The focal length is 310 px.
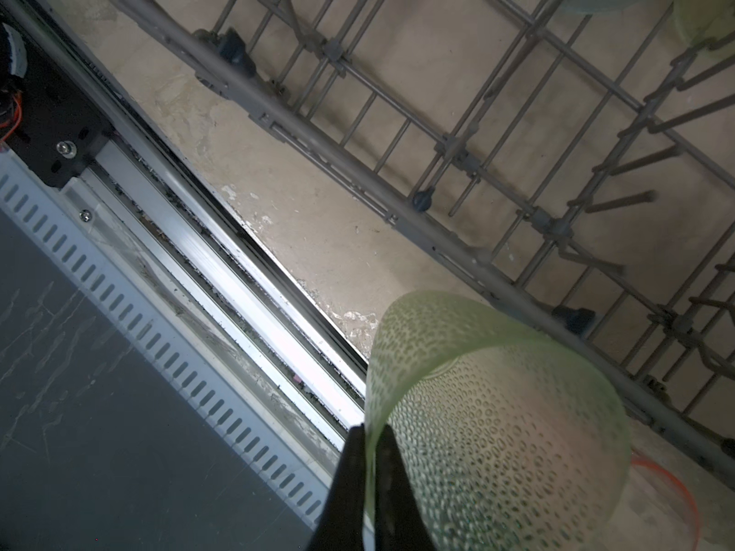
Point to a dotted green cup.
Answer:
(497, 418)

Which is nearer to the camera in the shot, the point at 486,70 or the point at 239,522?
the point at 486,70

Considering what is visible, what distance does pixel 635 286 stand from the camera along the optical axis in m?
0.242

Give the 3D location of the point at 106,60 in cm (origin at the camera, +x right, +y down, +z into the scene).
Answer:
(-21.1, -16.3, 25.0)

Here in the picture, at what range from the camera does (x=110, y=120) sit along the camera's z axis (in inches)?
10.06

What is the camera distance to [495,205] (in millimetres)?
238

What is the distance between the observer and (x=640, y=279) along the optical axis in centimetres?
24.1

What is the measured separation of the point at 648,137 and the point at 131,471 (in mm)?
502

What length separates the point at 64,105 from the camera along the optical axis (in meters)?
0.247

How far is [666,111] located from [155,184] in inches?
15.93

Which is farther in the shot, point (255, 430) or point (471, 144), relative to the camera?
point (255, 430)

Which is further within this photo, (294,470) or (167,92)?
(294,470)

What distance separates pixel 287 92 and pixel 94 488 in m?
0.372

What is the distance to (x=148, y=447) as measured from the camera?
28.3 centimetres

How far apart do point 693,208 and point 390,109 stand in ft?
0.787

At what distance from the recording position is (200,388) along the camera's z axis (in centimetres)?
27.5

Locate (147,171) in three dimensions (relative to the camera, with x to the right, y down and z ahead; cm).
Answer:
(-18.9, -8.5, 26.8)

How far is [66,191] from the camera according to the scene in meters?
0.260
